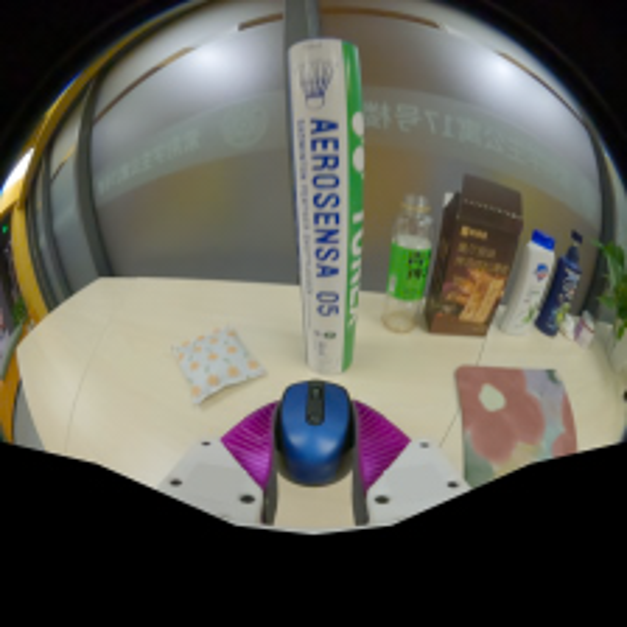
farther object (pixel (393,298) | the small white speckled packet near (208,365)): pixel (393,298)
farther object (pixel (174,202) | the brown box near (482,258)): pixel (174,202)
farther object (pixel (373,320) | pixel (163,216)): pixel (163,216)
